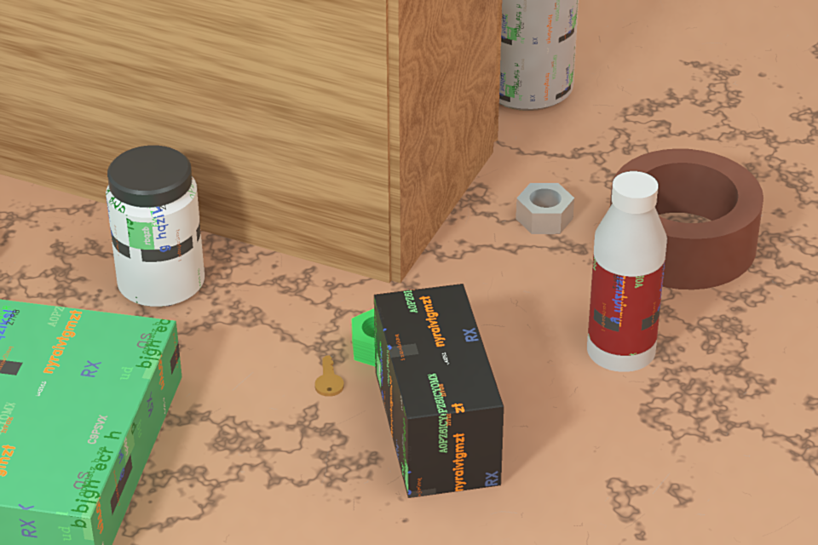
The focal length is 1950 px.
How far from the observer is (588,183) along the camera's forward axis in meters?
1.551

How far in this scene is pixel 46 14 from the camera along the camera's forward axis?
4.720 ft

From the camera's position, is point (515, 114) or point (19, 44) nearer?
point (19, 44)

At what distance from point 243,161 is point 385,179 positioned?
0.385 ft

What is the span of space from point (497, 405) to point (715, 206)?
1.125ft

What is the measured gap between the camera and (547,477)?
1296mm

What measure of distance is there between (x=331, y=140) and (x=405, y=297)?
0.140 meters

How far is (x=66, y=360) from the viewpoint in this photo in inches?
51.48

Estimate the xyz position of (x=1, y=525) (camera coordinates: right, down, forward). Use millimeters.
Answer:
(-254, 158, 1215)

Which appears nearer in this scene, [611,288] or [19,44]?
[611,288]

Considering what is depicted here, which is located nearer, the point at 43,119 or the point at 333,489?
the point at 333,489

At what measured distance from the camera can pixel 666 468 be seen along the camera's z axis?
1301 mm

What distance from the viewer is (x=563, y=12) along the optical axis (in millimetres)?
1574

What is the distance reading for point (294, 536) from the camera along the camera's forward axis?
1.255 metres

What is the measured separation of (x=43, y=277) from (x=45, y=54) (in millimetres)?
167

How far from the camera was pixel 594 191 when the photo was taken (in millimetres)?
1543

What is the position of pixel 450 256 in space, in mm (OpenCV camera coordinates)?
(31, -12, 1479)
